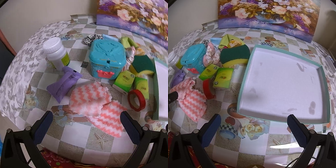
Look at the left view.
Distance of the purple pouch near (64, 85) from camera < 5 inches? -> Nope
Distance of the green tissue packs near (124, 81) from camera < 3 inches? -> Nope
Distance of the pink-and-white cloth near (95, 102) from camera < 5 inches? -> Nope
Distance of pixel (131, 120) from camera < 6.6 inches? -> Yep
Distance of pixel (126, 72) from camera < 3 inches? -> Nope
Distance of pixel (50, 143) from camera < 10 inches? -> Yep
